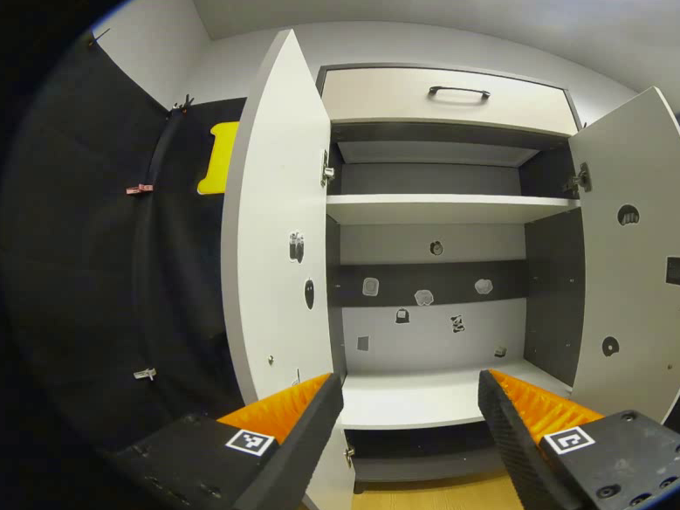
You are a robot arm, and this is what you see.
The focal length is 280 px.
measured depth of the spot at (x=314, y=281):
14.9 inches
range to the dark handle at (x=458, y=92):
16.3 inches
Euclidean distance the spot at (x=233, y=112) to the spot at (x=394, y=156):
27.1 inches
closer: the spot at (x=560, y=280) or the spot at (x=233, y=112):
the spot at (x=560, y=280)
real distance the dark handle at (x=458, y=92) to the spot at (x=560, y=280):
19.8 inches
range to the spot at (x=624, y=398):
8.1 inches
